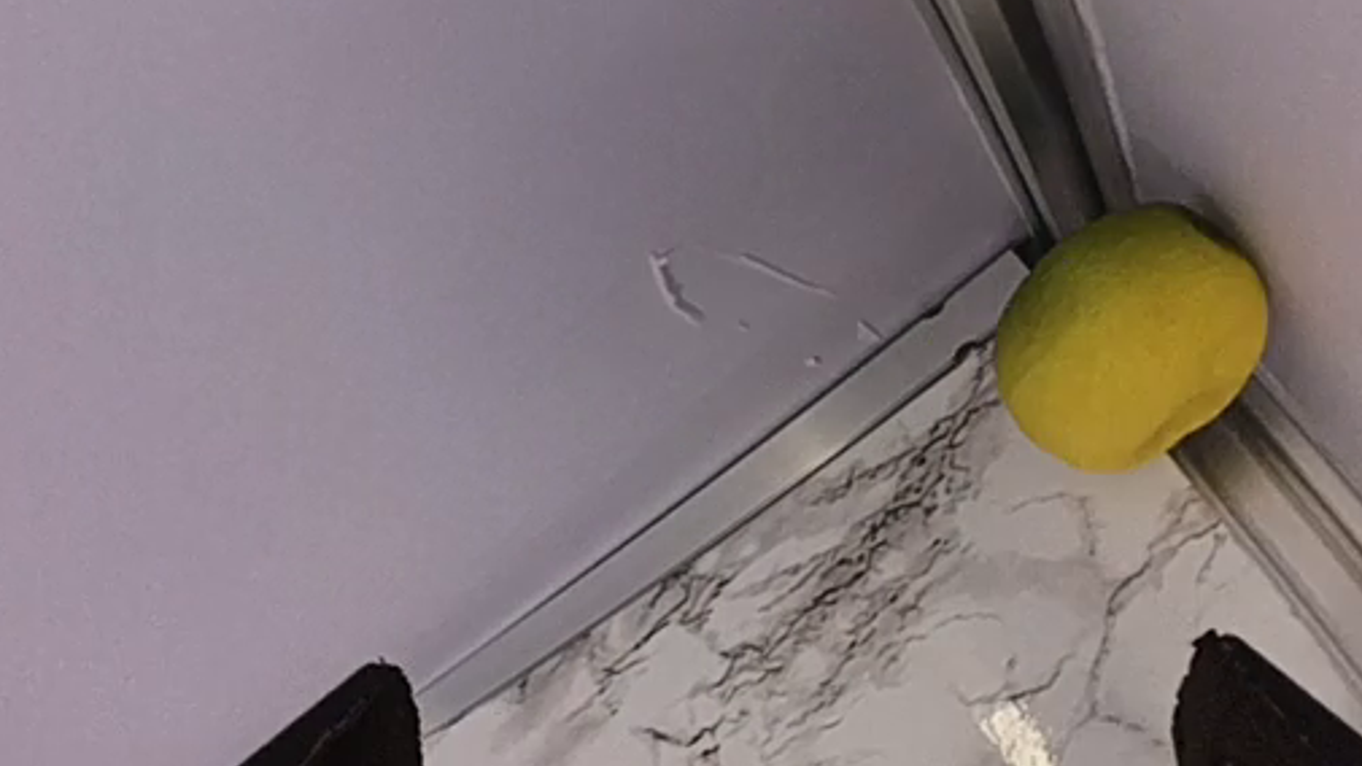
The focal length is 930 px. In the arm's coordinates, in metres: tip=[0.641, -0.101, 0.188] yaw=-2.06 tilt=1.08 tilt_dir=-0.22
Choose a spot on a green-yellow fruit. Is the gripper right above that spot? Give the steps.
Green-yellow fruit: at (1131, 338)
Going straight down, the gripper lands at: (1072, 736)
Offset right in the picture ≈ 0.037 m
Offset up in the picture ≈ 0.089 m
Picture right, in the arm's axes = (cos(yaw), sin(yaw)) = (cos(-2.06), sin(-2.06)) = (-0.470, -0.883)
Picture up, in the arm's axes = (-sin(yaw), cos(yaw)) = (0.883, -0.470)
Move = offset right · picture right + offset up · picture up = 0.037 · (-0.470, -0.883) + 0.089 · (0.883, -0.470) = (0.061, -0.075) m
New position = tip + move = (0.641, -0.101) + (0.061, -0.075) = (0.702, -0.176) m
Distance to move = √(0.061² + (-0.075)²) = 0.097 m
Lined up (within 0.02 m)? 0.097 ≥ 0.02, so no
